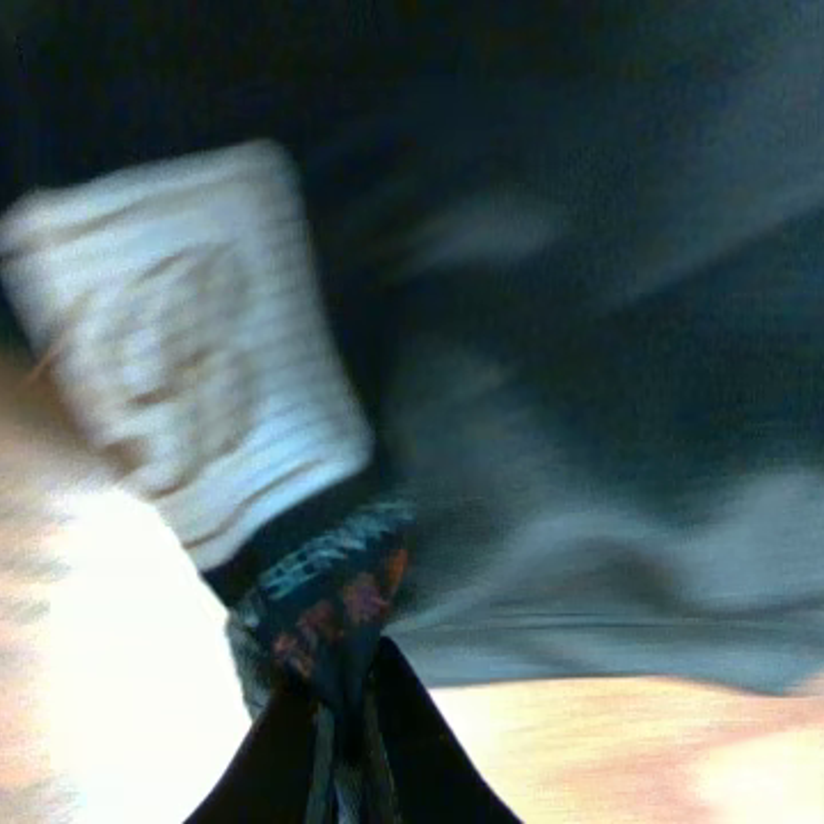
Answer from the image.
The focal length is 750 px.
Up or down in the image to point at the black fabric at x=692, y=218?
Up, as the camera sees it.

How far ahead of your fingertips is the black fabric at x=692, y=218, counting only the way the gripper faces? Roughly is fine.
Approx. 3 centimeters.

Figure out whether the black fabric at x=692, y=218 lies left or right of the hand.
right

